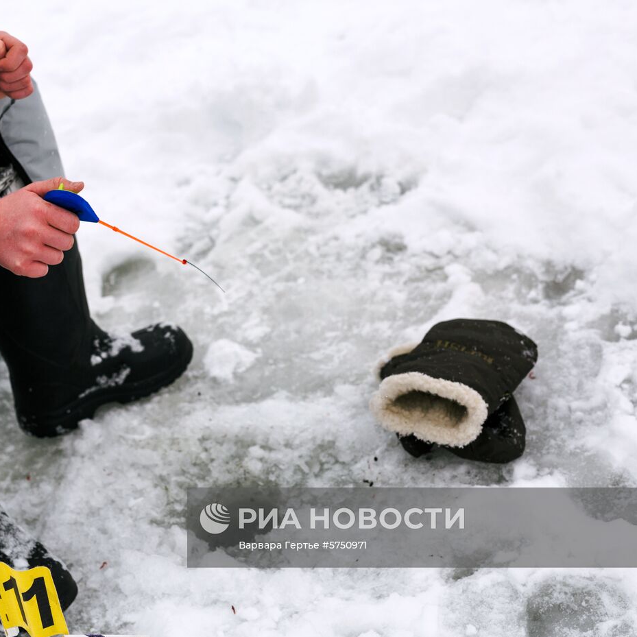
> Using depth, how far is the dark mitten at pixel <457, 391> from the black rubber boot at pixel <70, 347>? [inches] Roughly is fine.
About 22 in.
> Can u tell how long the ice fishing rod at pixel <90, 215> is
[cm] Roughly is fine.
It comes to about 23 cm.
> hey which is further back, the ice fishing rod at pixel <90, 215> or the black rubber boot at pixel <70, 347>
Looks like the black rubber boot.
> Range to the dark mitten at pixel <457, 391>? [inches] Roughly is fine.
57 in or so.
